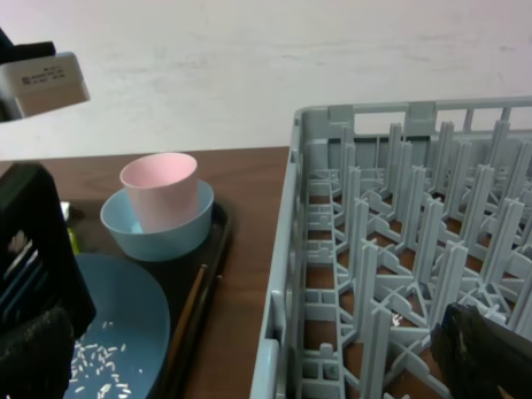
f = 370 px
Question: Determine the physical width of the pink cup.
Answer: 6.6cm.

